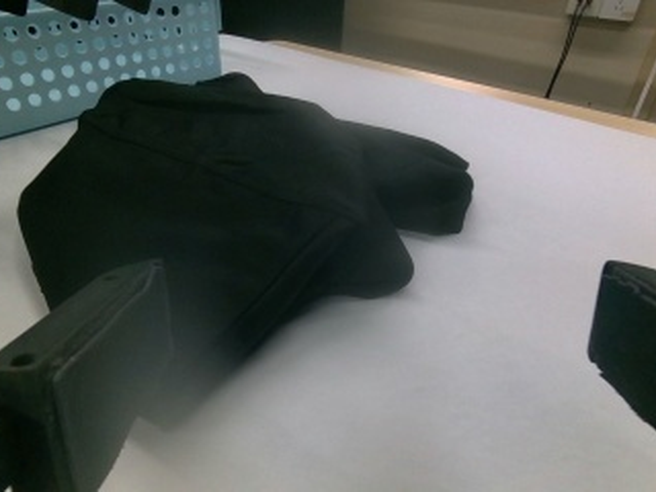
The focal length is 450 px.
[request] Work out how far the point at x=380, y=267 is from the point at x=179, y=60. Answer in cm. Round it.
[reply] The point at x=179, y=60 lies at a distance from the point at x=380, y=267 of about 33 centimetres.
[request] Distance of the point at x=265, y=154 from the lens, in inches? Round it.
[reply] The point at x=265, y=154 appears at a camera distance of 8 inches.
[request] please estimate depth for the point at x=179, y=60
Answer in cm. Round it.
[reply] The camera sees the point at x=179, y=60 at a depth of 42 centimetres.
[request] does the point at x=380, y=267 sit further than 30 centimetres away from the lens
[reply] nope
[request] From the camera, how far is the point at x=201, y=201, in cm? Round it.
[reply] Along the camera's viewing axis, the point at x=201, y=201 is 20 centimetres out.
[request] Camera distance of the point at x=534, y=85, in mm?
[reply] From the lens, the point at x=534, y=85 is about 1411 millimetres away.
